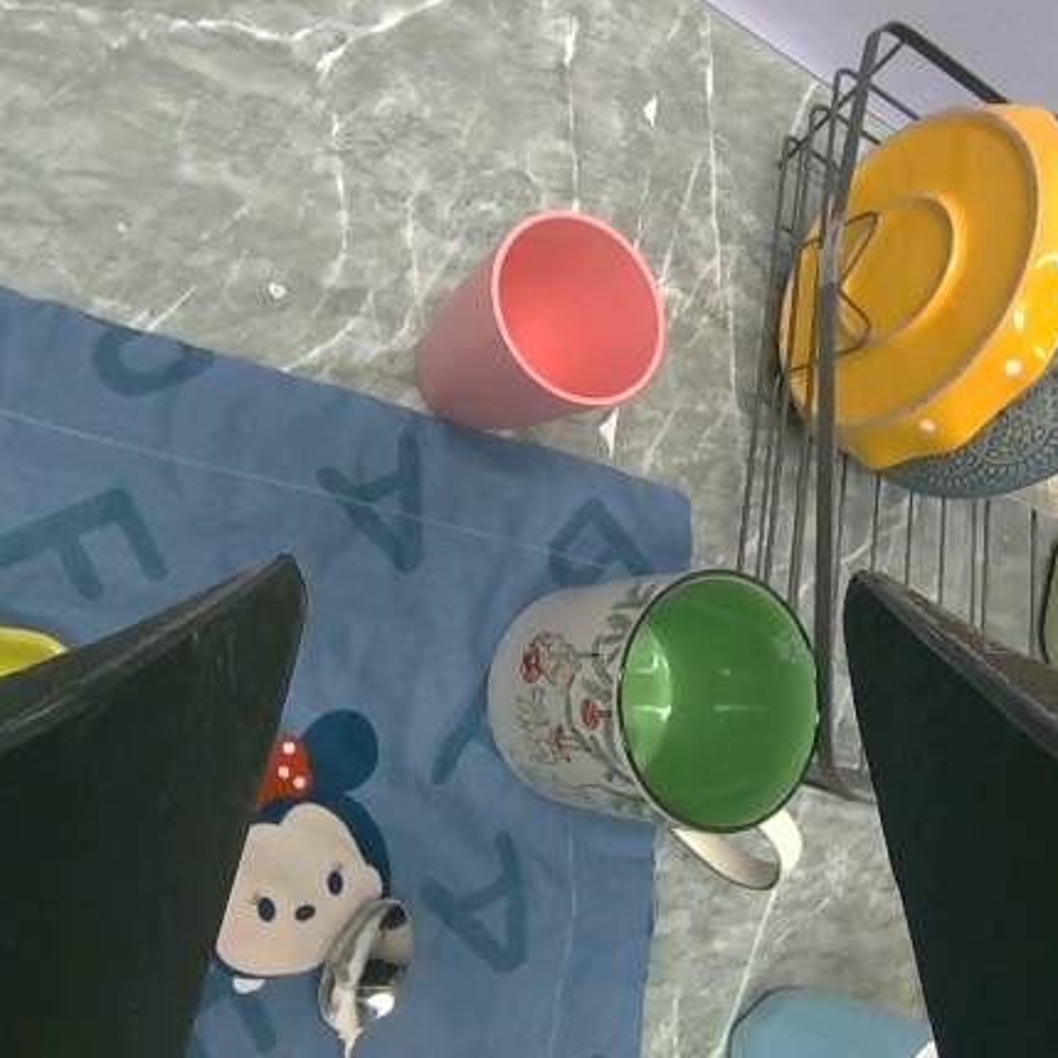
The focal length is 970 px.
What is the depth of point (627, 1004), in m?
0.448
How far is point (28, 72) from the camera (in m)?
0.377
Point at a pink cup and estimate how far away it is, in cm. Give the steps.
Position in the image: (548, 331)
Endpoints: (467, 423), (633, 248)
Apparent size = √((633 − 467)² + (423 − 248)²) = 241 px
Real size ≈ 10.7 cm
Depth = focal length × real size ÷ apparent size = 970 × 10.7 ÷ 241 = 43.1 cm
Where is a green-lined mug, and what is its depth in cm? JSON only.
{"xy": [652, 699], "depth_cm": 46.4}
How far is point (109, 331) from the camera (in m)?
0.374
